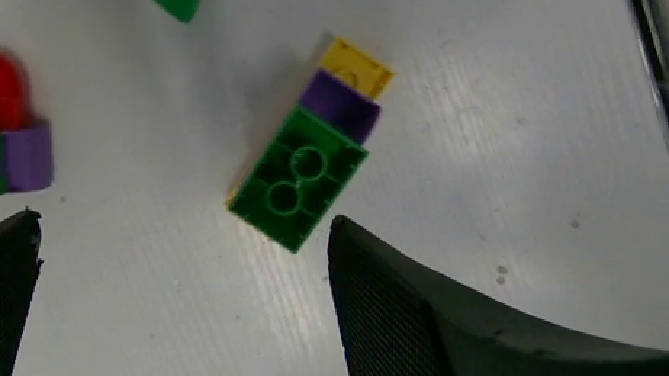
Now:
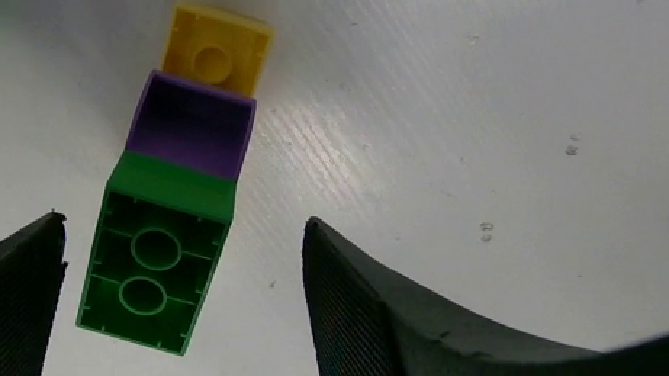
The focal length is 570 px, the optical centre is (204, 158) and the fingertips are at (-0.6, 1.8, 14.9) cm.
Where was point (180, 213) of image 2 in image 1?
[335, 139]
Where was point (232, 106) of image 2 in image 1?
[365, 104]
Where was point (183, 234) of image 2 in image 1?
[329, 158]
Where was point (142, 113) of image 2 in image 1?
[312, 86]
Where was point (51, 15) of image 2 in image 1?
[238, 22]
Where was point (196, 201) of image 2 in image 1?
[346, 137]
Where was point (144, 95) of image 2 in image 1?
[315, 73]
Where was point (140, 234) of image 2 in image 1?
[300, 149]
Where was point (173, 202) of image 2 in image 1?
[333, 131]
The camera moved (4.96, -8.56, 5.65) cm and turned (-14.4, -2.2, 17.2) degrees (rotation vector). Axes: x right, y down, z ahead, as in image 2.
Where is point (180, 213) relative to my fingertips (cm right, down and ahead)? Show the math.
Match in image 1: (335, 139)
Lens distortion: small
With the camera's turn undone = (335, 139) rotated by (14.4, 2.2, -17.2) degrees = (331, -52)
Parallax in y = -52 - 213 = -265 px
Pixels from centre = -52 - 158 = -210 px
Depth = (focal length · move down - pixels from centre · move ahead) / parallax = (570 · (-8.56) - (-210) · 5.65) / (-265) = (-4879.2 - (-1186.5)) / (-265) = -3692.7 / (-265) = 13.9 cm
Right of the camera = (x - centre x) · depth / focal length = (180 - 204) · 13.9 / 570 = -0.6 cm
Down from the camera = (y - centre y) · depth / focal length = (213 - 158) · 13.9 / 570 = 1.3 cm
Offset = (right, down, depth) - fingertips = (-0.6, 1.3, 13.9) - (-0.6, 1.8, 14.9) = (0.0, -0.5, -1.0) cm
Would the fingertips close on that exact spot? maybe
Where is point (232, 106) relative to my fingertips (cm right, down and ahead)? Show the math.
Match in image 1: (365, 104)
Lens distortion: small
With the camera's turn undone = (365, 104) rotated by (14.4, 2.2, -17.2) degrees = (353, -101)
Parallax in y = -101 - 106 = -207 px
Pixels from centre = -101 - 158 = -259 px
Depth = (focal length · move down - pixels from centre · move ahead) / parallax = (570 · (-8.56) - (-259) · 5.65) / (-207) = (-4879.2 - (-1463.35)) / (-207) = -3415.85 / (-207) = 16.5 cm
Right of the camera = (x - centre x) · depth / focal length = (232 - 204) · 16.5 / 570 = 0.8 cm
Down from the camera = (y - centre y) · depth / focal length = (106 - 158) · 16.5 / 570 = -1.5 cm
Offset = (right, down, depth) - fingertips = (0.8, -1.5, 16.5) - (-0.6, 1.8, 14.9) = (1.4, -3.3, 1.6) cm
Would the fingertips close on that exact spot? no
